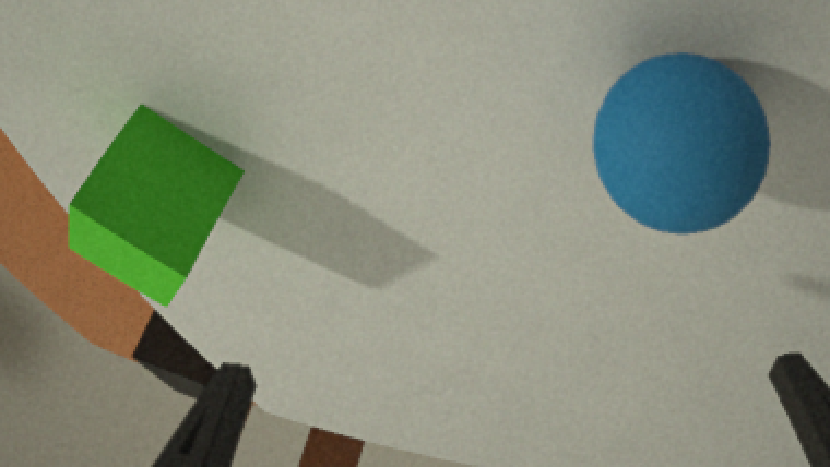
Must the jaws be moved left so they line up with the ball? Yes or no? no
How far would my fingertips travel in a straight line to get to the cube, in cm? 14.1 centimetres
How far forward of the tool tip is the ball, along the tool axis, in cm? 1.8 centimetres
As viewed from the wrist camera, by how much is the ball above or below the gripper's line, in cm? up 4.3 centimetres
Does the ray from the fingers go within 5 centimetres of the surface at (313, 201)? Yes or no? no
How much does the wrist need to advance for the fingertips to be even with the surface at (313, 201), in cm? 10.5 centimetres
